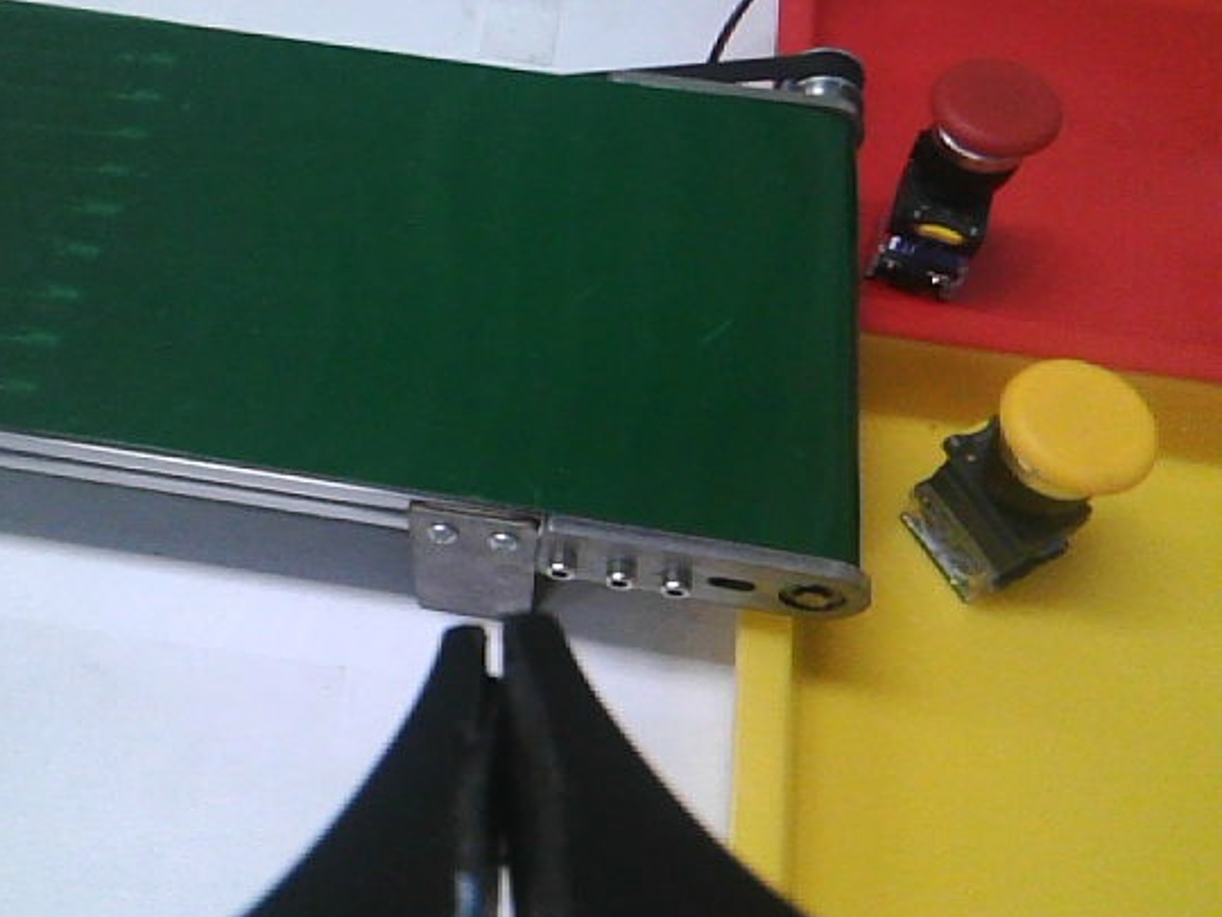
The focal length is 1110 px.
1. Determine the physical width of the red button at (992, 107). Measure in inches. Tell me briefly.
Just about 1.5 inches.
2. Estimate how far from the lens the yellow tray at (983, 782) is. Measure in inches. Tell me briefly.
Estimated at 12.2 inches.
